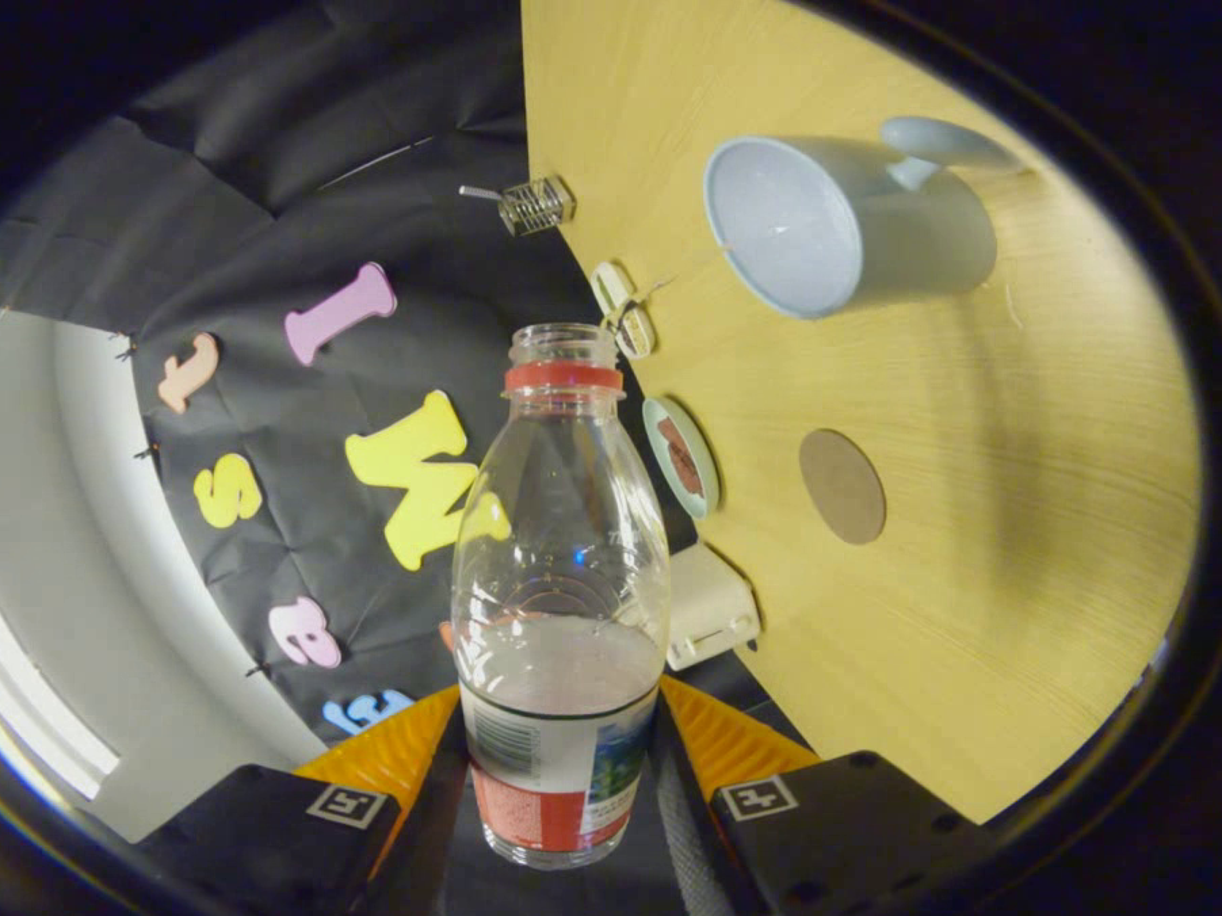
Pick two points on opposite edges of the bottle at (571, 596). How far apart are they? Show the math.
Physical size: about 5.4 cm
Opposite edges: (453, 596), (668, 596)
Size in the image = 668 - 453 = 215 px
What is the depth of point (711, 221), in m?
0.167
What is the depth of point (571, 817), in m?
0.099
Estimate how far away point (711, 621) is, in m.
0.571
